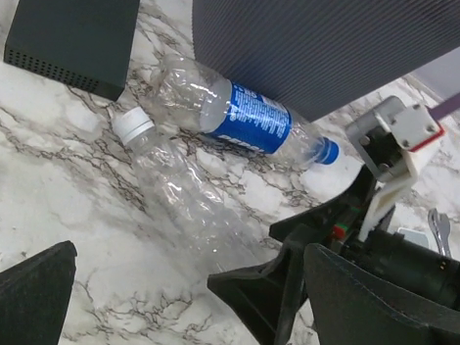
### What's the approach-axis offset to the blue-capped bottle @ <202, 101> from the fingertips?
Around 22.4 cm.

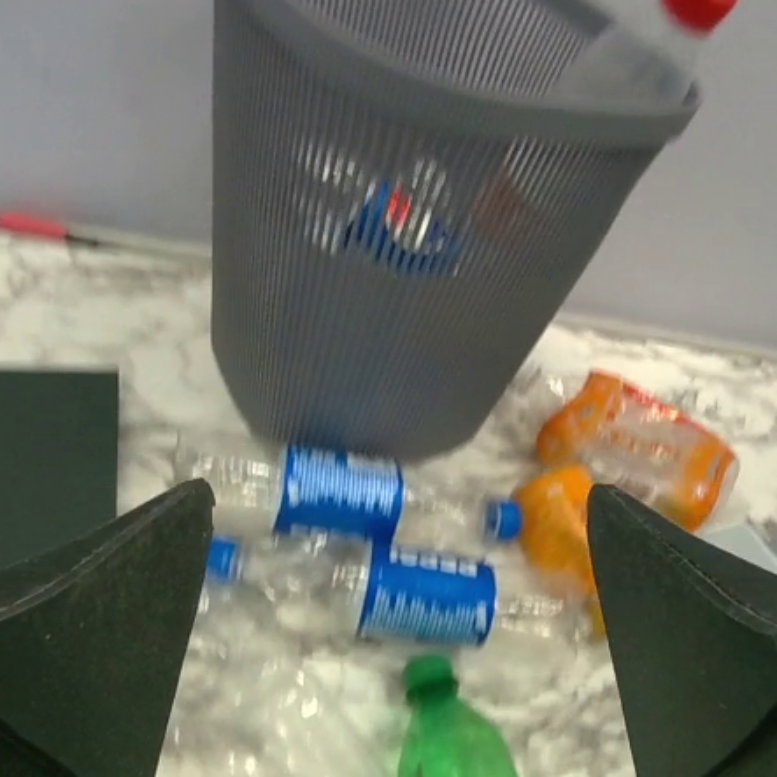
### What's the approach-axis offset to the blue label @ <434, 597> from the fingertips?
Around 9.0 cm.

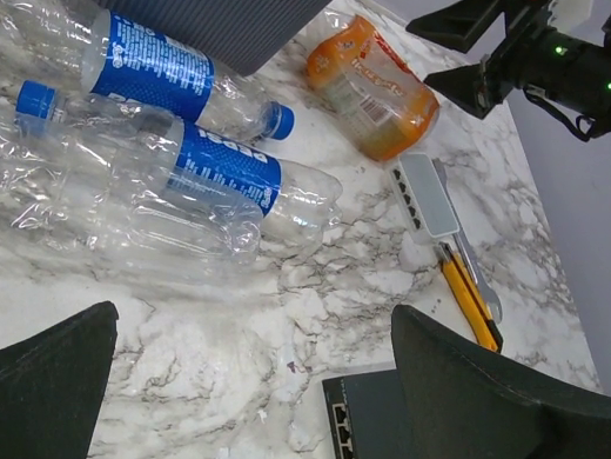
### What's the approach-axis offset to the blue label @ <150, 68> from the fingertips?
Around 21.2 cm.

